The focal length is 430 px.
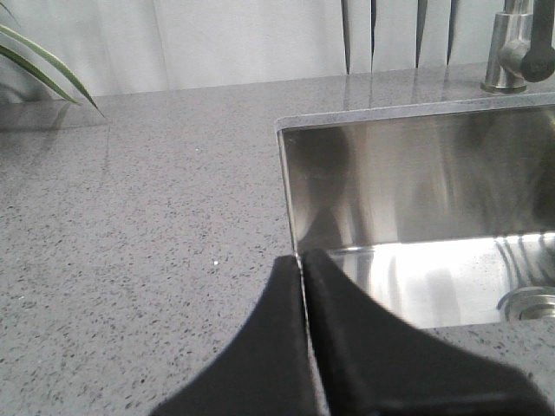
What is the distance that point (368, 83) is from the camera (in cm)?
60.8

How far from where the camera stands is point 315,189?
1.807 feet

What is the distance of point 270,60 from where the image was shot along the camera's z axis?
648 millimetres

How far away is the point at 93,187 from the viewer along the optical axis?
1.269 feet

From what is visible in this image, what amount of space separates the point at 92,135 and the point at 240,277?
0.336m

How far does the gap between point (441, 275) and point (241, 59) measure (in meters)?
0.410

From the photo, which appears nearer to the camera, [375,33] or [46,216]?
[46,216]

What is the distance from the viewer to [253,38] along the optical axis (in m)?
0.633

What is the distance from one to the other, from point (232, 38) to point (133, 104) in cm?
17.2

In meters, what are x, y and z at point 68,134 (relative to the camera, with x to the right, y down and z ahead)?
(-0.239, -0.066, 0.521)

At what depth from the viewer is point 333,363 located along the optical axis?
0.078m

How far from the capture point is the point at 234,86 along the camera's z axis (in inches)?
25.79

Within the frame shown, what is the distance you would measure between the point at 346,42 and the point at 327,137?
0.202 meters

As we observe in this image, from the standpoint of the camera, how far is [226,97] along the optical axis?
1.989 ft

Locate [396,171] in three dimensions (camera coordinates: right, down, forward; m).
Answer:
(0.163, -0.023, 0.543)

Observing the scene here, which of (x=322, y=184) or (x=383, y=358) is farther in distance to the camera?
(x=322, y=184)

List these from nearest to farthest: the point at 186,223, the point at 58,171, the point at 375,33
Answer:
the point at 186,223 → the point at 58,171 → the point at 375,33

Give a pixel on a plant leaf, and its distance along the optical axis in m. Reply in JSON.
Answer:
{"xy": [44, 53], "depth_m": 0.466}
